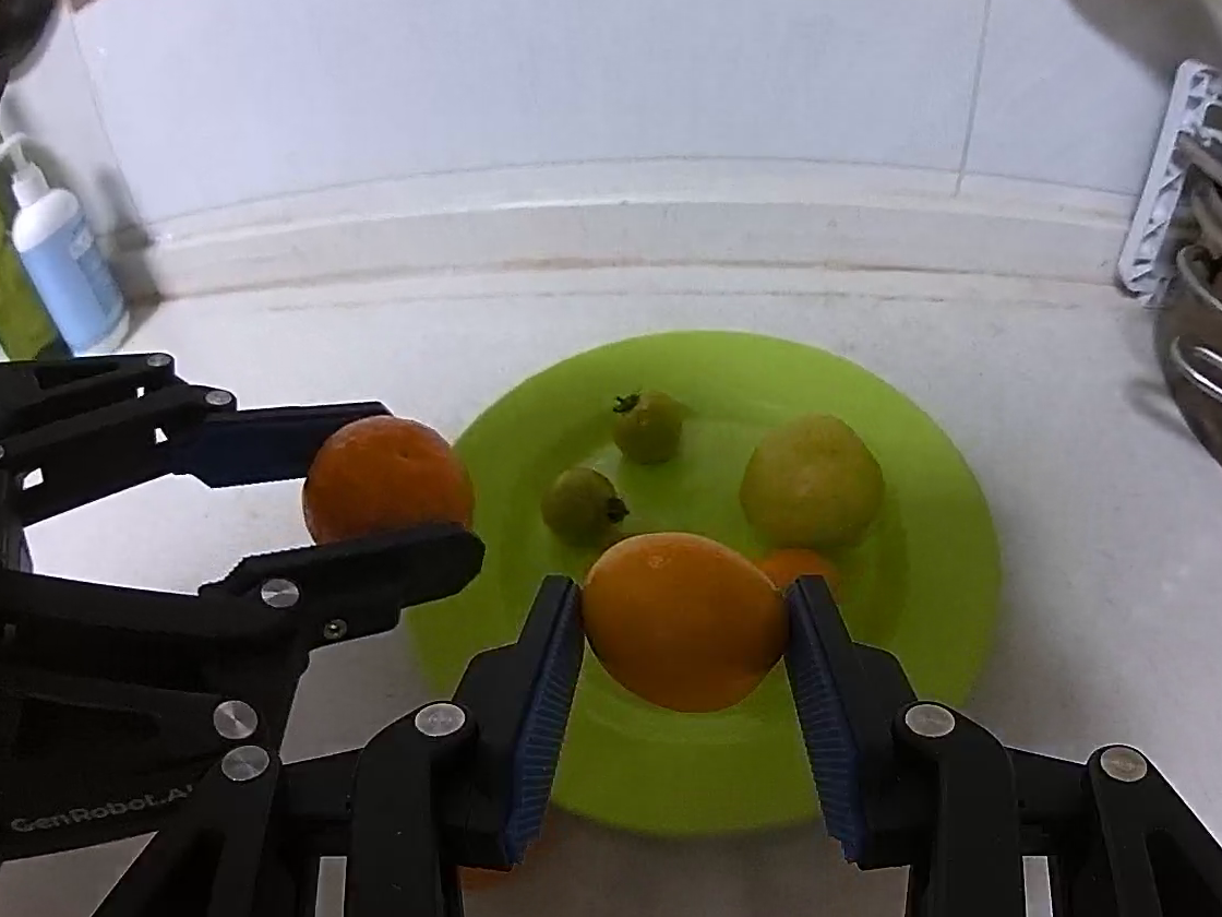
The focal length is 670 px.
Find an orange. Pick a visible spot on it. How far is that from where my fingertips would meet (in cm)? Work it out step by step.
Where the fingertips would meet: pixel (689, 597), depth ≈ 12.9 cm
Orange: pixel (682, 618), depth ≈ 10.6 cm
Ahead = object depth − fingertip depth = 10.6 − 12.9 = -2.3 cm
Right of the fingertips ≈ -0.1 cm
Down from the fingertips ≈ -0.3 cm
Total distance = √(ahead² + right² + down²) = √((-2.3)² + (-0.1)² + (-0.3)²) = 2.3 cm
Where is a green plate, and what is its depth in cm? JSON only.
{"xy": [919, 594], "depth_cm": 22.2}
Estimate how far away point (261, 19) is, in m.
0.288
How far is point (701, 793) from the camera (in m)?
0.176
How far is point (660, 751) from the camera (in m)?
0.188
